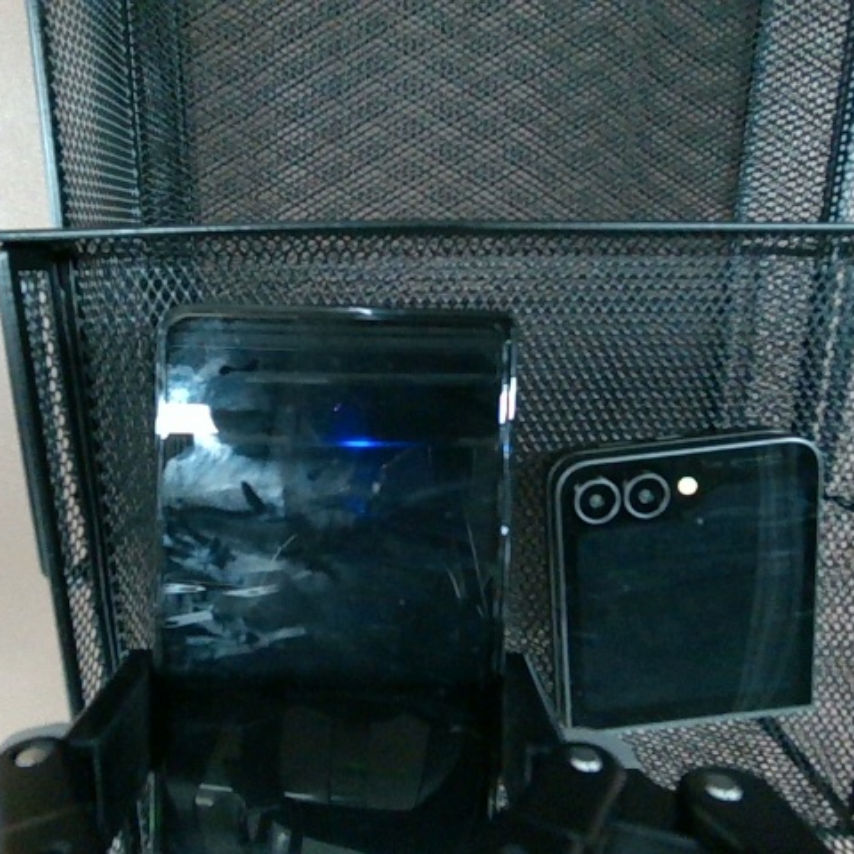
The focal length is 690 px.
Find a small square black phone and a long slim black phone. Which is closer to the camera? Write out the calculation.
Small square black phone: pixel (682, 580), depth ~ 18.4 cm
Long slim black phone: pixel (335, 490), depth ~ 13.9 cm
Depths: 13.9 < 18.4
Closer to the camera: long slim black phone
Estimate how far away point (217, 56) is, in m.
0.27
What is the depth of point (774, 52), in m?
0.28
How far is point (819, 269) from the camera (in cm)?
23.7
